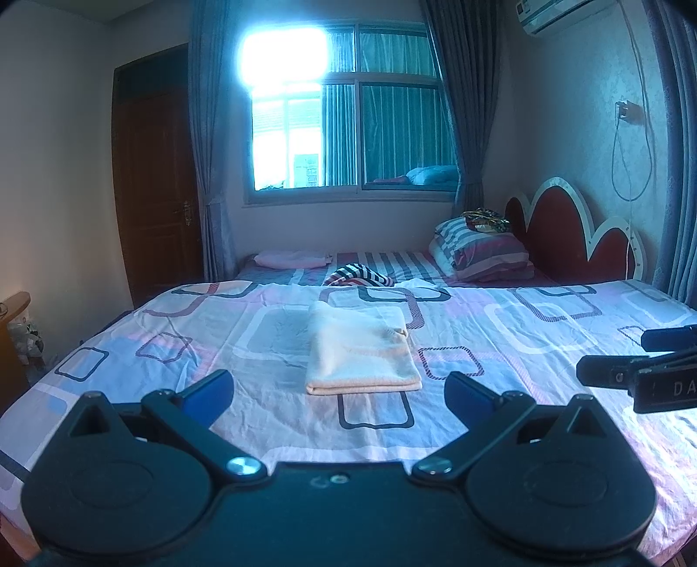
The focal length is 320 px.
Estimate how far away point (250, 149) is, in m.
2.170
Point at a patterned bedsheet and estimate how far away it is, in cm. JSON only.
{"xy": [523, 332], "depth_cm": 63.6}
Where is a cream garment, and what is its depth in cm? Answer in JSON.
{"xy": [360, 349], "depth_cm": 55.6}
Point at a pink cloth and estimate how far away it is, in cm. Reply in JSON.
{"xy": [290, 260], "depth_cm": 209.5}
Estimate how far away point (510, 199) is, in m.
2.103
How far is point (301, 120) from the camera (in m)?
2.203
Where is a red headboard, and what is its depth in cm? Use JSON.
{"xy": [566, 236], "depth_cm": 145.1}
